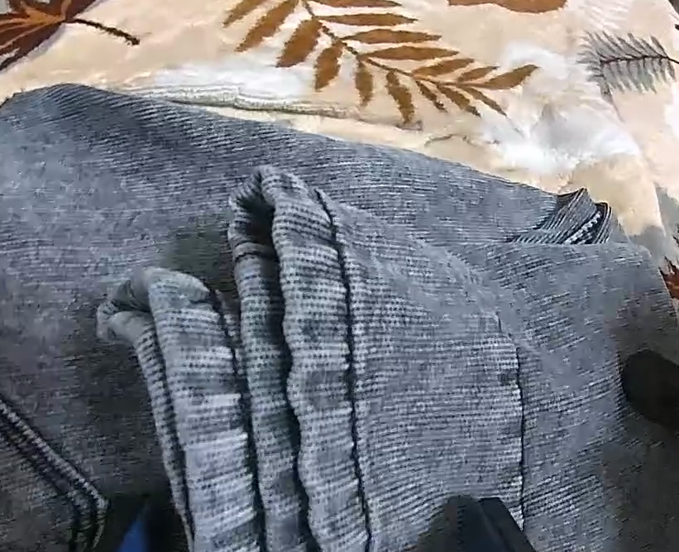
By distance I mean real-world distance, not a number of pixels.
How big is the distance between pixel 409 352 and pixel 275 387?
30 mm

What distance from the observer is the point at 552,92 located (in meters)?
0.239

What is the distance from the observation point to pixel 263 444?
0.282ft

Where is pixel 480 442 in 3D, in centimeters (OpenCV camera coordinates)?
(3.3, 3.7, 11.0)

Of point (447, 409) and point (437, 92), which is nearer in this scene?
point (447, 409)

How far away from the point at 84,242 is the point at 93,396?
0.040 m

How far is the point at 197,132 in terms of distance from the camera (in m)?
0.133

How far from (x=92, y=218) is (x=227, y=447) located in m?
0.076

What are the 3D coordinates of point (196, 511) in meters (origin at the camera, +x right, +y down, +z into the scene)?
(-0.025, 0.041, 0.079)

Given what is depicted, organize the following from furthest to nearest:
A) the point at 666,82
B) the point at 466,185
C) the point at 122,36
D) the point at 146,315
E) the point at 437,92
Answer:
the point at 666,82
the point at 437,92
the point at 122,36
the point at 466,185
the point at 146,315

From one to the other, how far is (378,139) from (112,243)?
0.354 feet

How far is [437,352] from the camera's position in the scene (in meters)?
0.107

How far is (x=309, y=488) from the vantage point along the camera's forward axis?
3.34 inches

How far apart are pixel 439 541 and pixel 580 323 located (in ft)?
0.263

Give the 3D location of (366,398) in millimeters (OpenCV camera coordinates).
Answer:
(5, 23, 94)

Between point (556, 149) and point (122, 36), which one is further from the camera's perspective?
point (556, 149)

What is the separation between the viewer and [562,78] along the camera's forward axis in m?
0.253

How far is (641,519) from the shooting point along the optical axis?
0.126m

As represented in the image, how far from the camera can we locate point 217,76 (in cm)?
18.3

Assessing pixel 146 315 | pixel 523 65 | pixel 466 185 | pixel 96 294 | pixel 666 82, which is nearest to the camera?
pixel 146 315

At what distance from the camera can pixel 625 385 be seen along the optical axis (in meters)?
0.140

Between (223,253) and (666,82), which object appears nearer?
(223,253)

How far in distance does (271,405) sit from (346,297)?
25mm
